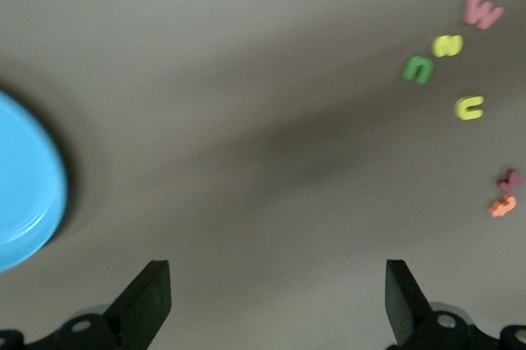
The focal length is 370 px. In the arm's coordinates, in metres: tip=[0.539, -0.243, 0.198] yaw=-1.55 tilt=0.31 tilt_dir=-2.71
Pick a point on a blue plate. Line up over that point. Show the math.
Blue plate: pixel (31, 173)
Going straight down, the gripper lands at: (263, 119)
Error right in the image ≈ -0.213 m
Error up in the image ≈ -0.033 m
Image right, in the arm's axes = (cos(yaw), sin(yaw)) = (cos(-1.55), sin(-1.55)) = (0.021, -1.000)
Image up, in the arm's axes = (-sin(yaw), cos(yaw)) = (1.000, 0.021)
Move = error right × image right + error up × image up = -0.213 × (0.021, -1.000) + (-0.033) × (1.000, 0.021) = (-0.037, 0.212) m
Target = tip + move = (0.539, -0.243) + (-0.037, 0.212) = (0.502, -0.031) m
Distance to move = √((-0.037)² + 0.212²) = 0.215 m
Lined up already (within 0.02 m)? 0.215 ≥ 0.02, so no
